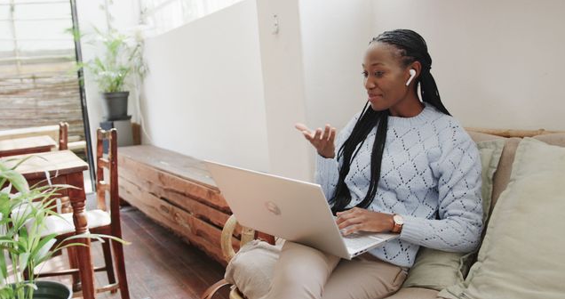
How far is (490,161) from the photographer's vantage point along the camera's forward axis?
1678 millimetres

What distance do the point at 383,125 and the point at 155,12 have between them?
3957mm

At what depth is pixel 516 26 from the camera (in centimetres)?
192

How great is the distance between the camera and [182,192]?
131 inches

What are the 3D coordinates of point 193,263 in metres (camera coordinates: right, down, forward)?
(-0.55, 0.70, 3.37)

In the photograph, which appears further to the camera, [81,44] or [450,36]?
[81,44]

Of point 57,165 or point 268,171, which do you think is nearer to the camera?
point 57,165

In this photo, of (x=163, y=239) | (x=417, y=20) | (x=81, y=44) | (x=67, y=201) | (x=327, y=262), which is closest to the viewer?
(x=327, y=262)

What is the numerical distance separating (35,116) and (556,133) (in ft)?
17.4

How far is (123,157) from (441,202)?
3461 millimetres

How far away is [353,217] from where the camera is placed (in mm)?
1555

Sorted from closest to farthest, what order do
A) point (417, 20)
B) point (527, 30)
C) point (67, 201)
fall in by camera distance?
point (527, 30) → point (417, 20) → point (67, 201)

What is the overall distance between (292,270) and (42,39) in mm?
5151

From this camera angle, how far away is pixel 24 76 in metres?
5.68

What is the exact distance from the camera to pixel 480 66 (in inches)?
81.7

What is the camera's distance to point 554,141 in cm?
156

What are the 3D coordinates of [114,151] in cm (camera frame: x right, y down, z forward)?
(-81, 1, 266)

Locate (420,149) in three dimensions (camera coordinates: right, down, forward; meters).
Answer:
(0.42, 0.00, 1.69)

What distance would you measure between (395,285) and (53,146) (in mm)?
2691

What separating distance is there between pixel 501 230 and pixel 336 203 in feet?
1.82

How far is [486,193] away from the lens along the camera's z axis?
65.8 inches

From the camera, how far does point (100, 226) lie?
2707 millimetres

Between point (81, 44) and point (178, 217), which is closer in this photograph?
point (178, 217)
